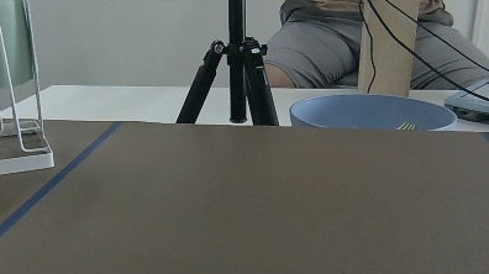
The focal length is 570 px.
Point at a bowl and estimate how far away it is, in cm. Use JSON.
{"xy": [346, 111], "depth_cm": 79.6}
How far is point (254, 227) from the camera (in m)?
0.410
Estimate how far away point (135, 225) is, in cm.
42.0
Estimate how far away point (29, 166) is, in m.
0.533
